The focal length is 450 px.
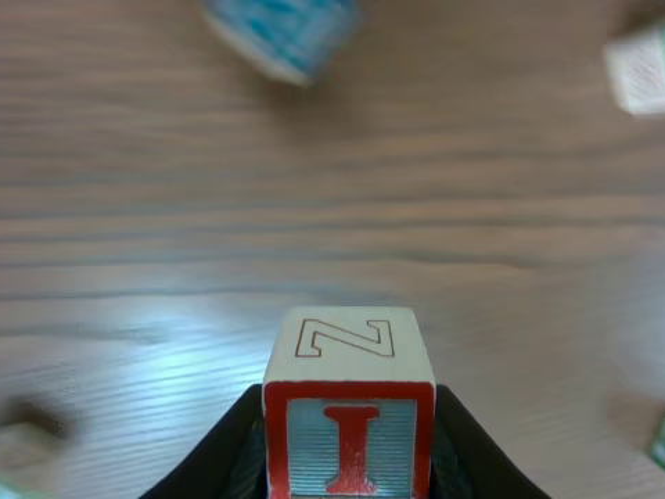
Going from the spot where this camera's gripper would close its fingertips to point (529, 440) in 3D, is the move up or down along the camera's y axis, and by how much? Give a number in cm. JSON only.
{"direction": "down", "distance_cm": 6.7}

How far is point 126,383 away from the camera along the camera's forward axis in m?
0.197

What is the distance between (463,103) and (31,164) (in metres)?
0.175

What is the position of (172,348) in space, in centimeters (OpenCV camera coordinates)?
(-6.9, 4.3, 19.6)

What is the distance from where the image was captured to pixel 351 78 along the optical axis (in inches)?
7.19

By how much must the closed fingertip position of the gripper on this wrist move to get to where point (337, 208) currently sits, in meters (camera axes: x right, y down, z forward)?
(0.001, -0.051, 0.098)

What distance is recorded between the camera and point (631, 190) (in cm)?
21.1

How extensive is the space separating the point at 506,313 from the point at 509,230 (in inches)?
1.61

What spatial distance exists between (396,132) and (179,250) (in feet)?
0.339

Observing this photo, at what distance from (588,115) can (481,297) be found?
9.6cm

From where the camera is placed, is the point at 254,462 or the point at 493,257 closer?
the point at 254,462

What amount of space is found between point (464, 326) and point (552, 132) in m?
0.097

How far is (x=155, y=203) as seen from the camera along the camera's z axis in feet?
0.599

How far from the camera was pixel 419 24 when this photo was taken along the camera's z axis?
0.182 m

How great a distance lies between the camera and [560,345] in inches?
8.82

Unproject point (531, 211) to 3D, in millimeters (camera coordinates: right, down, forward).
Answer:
(92, -18, 206)

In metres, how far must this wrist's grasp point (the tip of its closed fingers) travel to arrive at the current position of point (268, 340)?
0.111

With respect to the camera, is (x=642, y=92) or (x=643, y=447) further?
(x=643, y=447)

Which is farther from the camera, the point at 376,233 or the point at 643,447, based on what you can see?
the point at 643,447

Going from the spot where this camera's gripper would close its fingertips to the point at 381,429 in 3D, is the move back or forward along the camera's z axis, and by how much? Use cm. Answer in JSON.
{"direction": "back", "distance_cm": 1.8}

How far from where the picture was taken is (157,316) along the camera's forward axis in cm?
19.2

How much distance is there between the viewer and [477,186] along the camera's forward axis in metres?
0.200

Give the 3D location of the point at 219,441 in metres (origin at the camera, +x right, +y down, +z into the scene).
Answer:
(-0.017, 0.029, 0.069)

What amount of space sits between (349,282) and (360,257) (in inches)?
0.48

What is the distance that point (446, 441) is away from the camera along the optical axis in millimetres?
70

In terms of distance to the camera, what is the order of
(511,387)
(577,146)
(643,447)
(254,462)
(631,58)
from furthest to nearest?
(643,447)
(511,387)
(577,146)
(631,58)
(254,462)

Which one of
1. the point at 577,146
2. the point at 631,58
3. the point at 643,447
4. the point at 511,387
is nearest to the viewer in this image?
the point at 631,58
